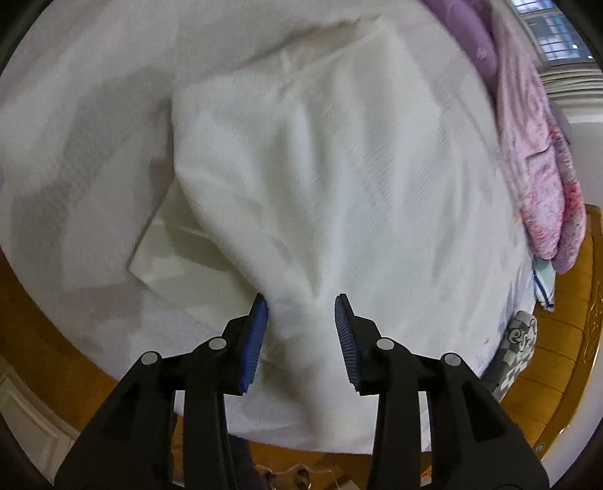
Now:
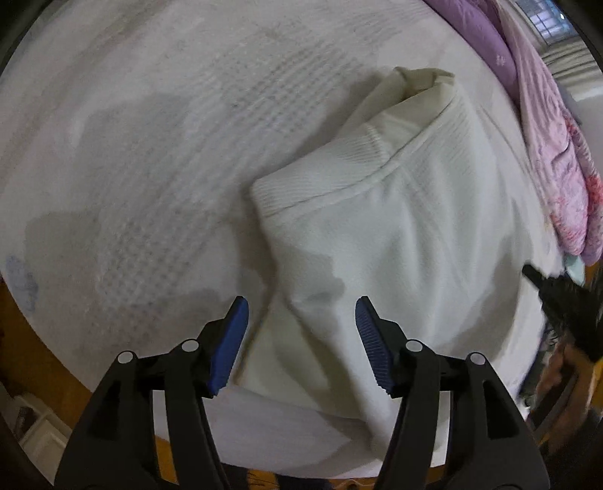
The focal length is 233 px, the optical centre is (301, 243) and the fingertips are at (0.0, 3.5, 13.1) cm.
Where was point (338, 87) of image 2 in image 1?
[276, 33]
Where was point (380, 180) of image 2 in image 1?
[279, 87]
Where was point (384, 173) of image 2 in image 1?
[284, 82]
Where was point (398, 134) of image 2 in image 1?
[307, 53]
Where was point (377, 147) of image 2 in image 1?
[282, 62]
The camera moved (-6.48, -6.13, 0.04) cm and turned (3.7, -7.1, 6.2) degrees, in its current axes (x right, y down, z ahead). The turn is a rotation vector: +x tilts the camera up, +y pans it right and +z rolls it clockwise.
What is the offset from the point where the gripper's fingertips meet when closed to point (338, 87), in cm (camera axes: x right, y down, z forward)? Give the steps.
Same point in image 1: (276, 33)
Lens distortion: too large to triangulate
Depth ≈ 19.5 cm
Right of the camera ≈ 3.7 cm
Down from the camera ≈ -15.8 cm
From the fingertips = (right, down, depth) - fingertips = (3.7, -15.8, 19.5) - (0.0, 3.5, 13.1) = (3.7, -19.3, 6.4) cm
Between the fingers? no
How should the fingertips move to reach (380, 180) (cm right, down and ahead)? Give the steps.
Same point in image 1: (279, 87)
Lens distortion: too large to triangulate
Depth ≈ 13.8 cm
Right of the camera ≈ 5.1 cm
Down from the camera ≈ -4.0 cm
From the fingertips = (right, down, depth) - fingertips = (5.1, -4.0, 13.8) - (0.0, 3.5, 13.1) = (5.1, -7.5, 0.7) cm
Between the fingers? no
